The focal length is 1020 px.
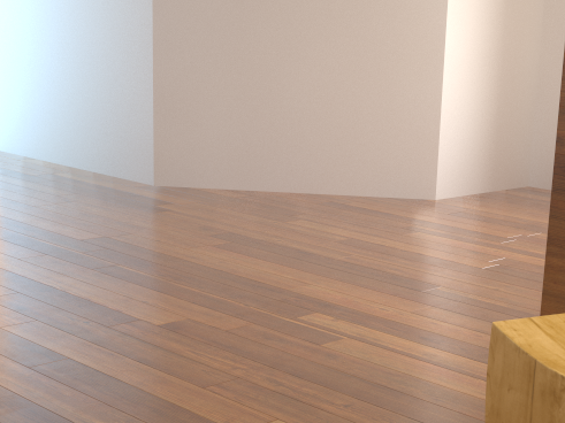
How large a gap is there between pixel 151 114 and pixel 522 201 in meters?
2.50

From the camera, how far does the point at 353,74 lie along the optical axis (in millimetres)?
6578

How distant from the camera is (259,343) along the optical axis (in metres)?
3.56

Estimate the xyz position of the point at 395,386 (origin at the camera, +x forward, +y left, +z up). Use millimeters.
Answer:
(3145, -350, -547)

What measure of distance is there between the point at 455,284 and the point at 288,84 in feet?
8.40

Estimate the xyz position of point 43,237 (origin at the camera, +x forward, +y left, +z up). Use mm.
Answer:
(5174, 1164, -133)

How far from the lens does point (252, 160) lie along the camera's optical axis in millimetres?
6743

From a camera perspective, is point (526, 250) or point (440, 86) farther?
point (440, 86)

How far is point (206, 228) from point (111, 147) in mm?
1864

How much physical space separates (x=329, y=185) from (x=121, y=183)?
1369mm

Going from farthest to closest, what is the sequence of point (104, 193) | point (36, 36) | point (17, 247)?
1. point (36, 36)
2. point (104, 193)
3. point (17, 247)

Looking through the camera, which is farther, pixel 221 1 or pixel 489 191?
pixel 489 191

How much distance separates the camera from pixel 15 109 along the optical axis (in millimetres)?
7998

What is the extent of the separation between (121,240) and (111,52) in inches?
88.3

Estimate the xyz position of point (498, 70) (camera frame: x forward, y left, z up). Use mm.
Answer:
(6925, -1472, 962)

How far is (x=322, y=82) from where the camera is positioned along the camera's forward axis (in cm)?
661

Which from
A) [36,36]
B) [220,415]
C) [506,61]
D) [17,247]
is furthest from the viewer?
[36,36]

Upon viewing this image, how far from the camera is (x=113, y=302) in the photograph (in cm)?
403

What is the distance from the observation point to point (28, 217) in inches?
222

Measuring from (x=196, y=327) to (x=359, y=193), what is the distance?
3.13 meters

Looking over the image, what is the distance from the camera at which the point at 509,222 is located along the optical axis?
5960mm

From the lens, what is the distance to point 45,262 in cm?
466

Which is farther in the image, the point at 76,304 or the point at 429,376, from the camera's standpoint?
the point at 76,304
